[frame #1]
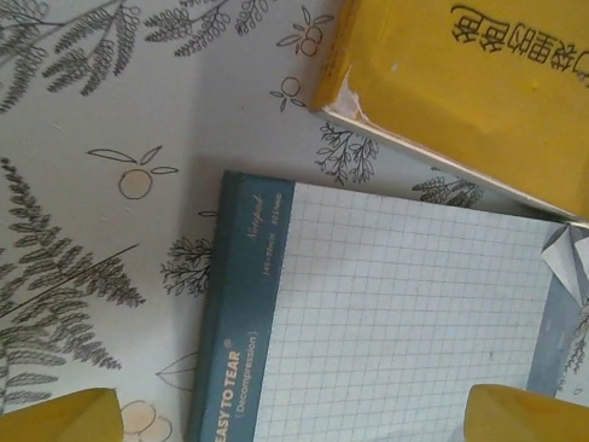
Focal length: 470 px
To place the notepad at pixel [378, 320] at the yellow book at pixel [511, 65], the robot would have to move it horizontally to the right in the image.
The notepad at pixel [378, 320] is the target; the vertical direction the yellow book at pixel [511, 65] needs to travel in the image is down.
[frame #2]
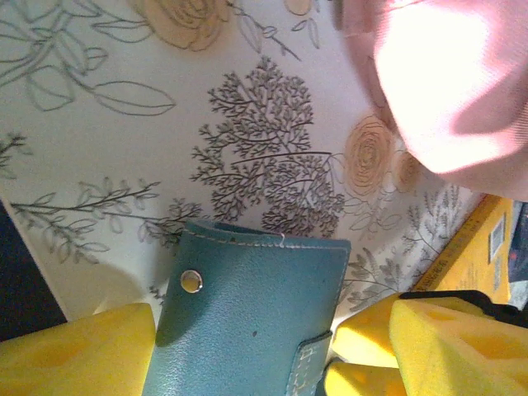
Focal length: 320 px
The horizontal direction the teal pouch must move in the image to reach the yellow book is right.
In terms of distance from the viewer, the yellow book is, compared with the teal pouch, farther.
